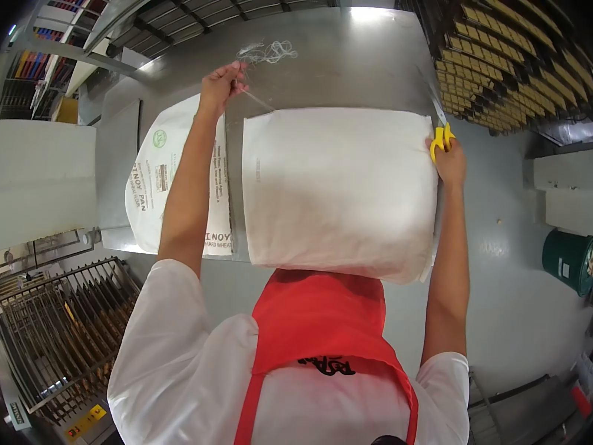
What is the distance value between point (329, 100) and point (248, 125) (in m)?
0.194

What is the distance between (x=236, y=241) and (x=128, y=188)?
45.0 centimetres

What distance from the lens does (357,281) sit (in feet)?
2.204

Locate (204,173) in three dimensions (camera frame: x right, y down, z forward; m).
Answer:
(-0.155, -0.084, 0.360)

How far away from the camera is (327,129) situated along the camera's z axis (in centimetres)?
43.9

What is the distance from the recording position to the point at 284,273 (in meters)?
0.669

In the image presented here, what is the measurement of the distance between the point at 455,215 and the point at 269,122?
407mm

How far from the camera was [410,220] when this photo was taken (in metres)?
0.462

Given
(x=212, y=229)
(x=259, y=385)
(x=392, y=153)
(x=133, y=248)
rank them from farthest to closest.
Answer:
(x=133, y=248)
(x=212, y=229)
(x=392, y=153)
(x=259, y=385)

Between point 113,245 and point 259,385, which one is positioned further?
point 113,245

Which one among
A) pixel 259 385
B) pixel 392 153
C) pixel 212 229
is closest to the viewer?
pixel 259 385

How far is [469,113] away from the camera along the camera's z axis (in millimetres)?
964

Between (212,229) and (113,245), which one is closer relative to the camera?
(212,229)

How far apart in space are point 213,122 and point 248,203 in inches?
8.28

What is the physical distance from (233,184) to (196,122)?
22.2 centimetres

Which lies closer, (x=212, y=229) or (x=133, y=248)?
(x=212, y=229)

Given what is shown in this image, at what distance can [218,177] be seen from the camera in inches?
21.94

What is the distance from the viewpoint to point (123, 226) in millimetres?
666

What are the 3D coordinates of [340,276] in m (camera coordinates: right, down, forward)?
(0.127, 0.154, 0.631)

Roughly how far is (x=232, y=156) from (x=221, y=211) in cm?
14.4

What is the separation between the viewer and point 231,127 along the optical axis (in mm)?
531

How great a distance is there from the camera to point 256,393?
0.164m

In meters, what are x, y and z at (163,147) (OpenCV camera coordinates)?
(-0.405, -0.236, 0.587)
